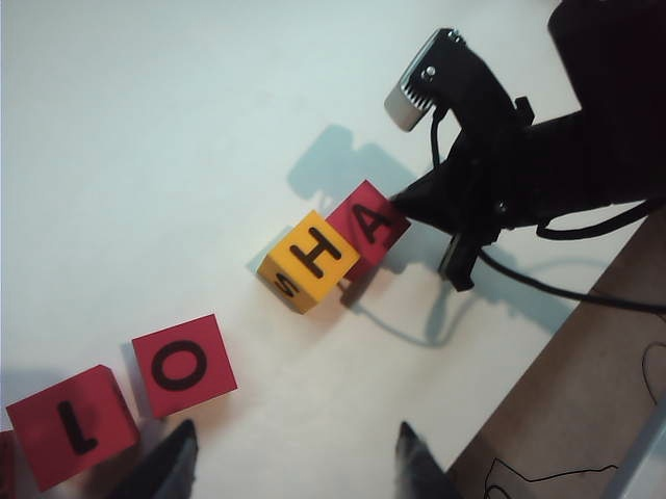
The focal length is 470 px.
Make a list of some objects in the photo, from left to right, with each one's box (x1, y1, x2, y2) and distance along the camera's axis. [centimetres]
- red letter block: [7, 365, 138, 491], 26.3 cm
- red letter block: [132, 315, 237, 418], 29.0 cm
- yellow letter block: [258, 211, 359, 313], 32.8 cm
- red letter block: [327, 180, 410, 281], 35.8 cm

